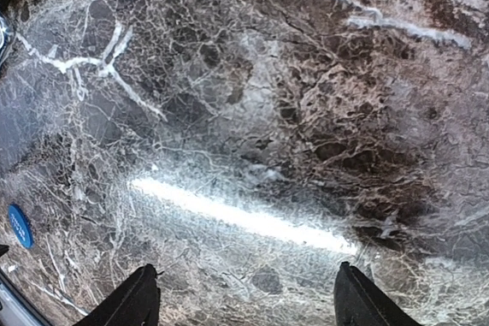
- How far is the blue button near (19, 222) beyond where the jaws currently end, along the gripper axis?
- Something like 106 millimeters.
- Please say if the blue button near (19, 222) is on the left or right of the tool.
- I'm going with left.
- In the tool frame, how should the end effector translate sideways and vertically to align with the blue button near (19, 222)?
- Shift 234 millimeters left and 93 millimeters down.
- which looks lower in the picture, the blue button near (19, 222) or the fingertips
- The fingertips are lower in the picture.
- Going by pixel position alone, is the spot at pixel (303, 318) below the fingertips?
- Yes.
